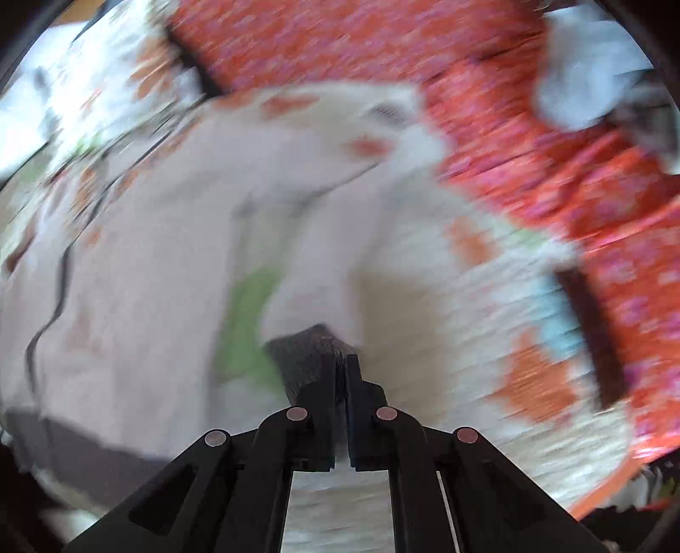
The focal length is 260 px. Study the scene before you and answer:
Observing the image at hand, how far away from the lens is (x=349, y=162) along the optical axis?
0.958ft

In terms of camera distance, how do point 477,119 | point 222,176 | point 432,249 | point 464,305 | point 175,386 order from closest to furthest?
point 175,386 < point 464,305 < point 432,249 < point 222,176 < point 477,119

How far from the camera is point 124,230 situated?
8.62 inches

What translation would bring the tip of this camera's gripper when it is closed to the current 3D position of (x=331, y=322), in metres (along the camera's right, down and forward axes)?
(-0.005, -0.014, 0.069)

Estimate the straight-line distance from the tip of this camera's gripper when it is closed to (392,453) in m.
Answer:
0.069

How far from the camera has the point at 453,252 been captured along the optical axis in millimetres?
235

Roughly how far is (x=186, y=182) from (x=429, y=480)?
0.339 meters

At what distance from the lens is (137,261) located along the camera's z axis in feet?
0.675

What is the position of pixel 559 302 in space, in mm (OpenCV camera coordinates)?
(245, 11, 209)

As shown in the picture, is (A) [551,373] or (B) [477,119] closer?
(A) [551,373]

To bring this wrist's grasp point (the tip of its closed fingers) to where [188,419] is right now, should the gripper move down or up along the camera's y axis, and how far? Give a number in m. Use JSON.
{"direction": "down", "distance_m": 0.055}

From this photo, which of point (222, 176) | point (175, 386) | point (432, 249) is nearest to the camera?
point (175, 386)

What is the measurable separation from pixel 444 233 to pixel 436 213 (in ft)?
0.092

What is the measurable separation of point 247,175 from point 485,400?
0.334 meters

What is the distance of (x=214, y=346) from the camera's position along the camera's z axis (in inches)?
7.09

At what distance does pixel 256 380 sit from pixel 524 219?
33.6cm

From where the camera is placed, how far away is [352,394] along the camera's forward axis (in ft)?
0.288

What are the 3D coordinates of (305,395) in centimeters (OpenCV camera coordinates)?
(-1.1, 3.7, 8.8)

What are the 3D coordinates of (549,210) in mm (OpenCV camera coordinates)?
(265, -101, 232)

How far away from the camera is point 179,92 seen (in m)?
0.348

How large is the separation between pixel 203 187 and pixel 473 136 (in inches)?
14.79

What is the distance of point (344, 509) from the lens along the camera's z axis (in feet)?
0.469

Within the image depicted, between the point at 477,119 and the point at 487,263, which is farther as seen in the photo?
the point at 477,119

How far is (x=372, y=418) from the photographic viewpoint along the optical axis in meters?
0.074

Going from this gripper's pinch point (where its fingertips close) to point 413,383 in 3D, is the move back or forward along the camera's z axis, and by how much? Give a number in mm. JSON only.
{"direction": "forward", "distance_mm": 48}

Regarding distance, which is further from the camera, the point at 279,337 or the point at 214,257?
the point at 214,257

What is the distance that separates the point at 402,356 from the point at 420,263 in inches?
3.48
